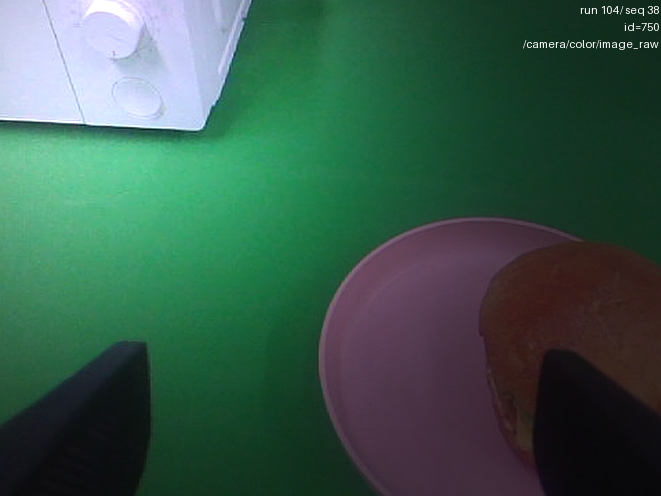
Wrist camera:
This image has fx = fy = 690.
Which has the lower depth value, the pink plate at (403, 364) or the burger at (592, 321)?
the burger
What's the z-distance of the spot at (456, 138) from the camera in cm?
approximately 54.9 cm
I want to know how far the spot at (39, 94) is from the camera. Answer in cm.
approximately 52.1 cm
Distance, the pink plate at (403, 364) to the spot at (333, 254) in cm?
approximately 9.9 cm
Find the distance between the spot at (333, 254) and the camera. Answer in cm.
approximately 47.1 cm
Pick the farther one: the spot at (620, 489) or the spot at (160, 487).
the spot at (160, 487)
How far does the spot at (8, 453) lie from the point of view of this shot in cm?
approximately 8.1 cm
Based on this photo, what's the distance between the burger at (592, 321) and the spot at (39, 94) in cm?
approximately 42.5 cm
